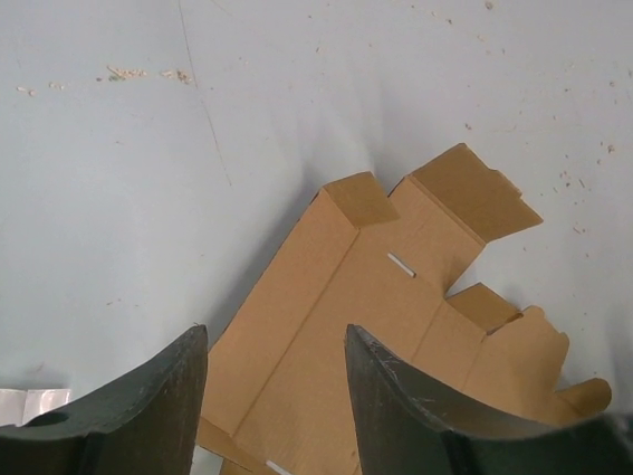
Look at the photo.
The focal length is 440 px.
Q: lateral offset of the paper box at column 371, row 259 from the end effector's fingertips. (in inches)
A: Right 2.7 inches
Q: how far ahead of the gripper tips is the paper box along its axis
(in inches)
A: 5.3 inches
